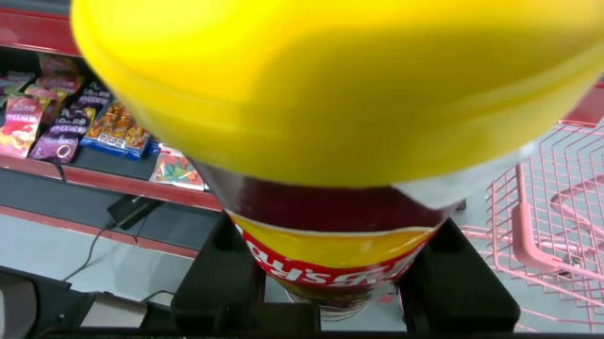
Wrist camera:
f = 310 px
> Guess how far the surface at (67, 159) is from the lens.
Its depth is about 0.722 m.
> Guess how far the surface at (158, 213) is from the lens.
Its depth is about 1.093 m.
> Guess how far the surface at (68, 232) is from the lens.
Its depth is about 1.122 m.
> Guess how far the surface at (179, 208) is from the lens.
Its depth is about 1.098 m.
